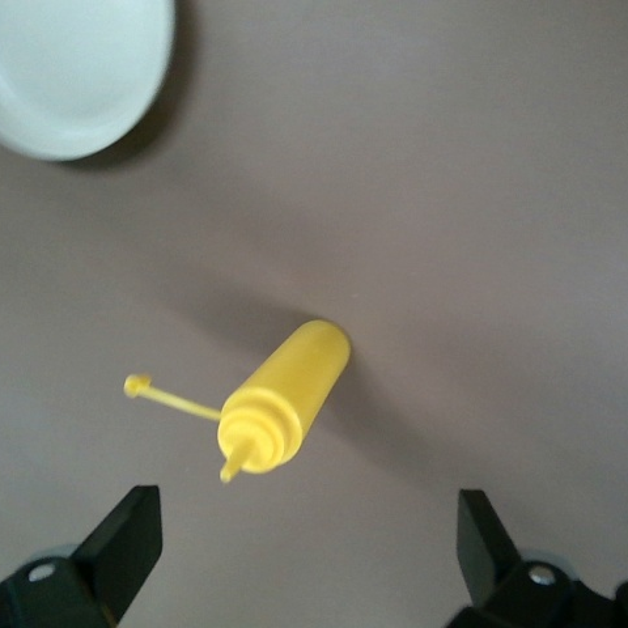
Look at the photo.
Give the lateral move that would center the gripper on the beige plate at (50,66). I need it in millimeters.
215 mm to the left.
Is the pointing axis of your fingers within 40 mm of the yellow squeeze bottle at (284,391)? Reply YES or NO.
YES.
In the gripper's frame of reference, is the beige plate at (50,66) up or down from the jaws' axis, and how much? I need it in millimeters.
225 mm up.
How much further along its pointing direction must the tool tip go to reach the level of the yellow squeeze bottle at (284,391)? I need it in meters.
About 0.111 m.
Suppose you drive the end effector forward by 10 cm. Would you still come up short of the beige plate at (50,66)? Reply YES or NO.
YES.
